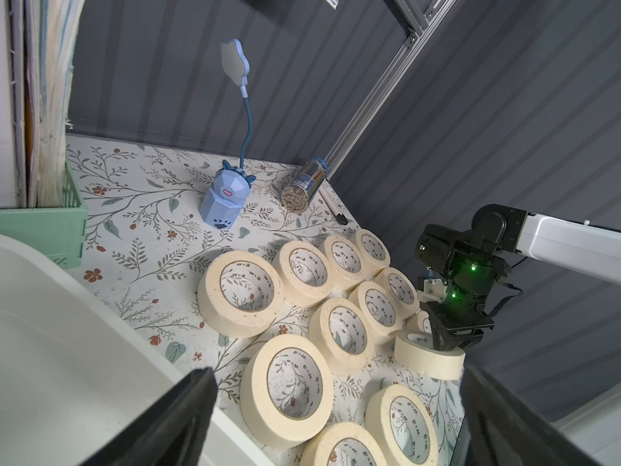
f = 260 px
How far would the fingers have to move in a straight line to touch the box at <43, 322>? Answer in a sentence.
The box at <43, 322> is 28.7 centimeters away.
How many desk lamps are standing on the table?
There is one desk lamp on the table.
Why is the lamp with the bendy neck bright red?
It's actually blue, not red.
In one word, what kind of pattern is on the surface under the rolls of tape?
Floral
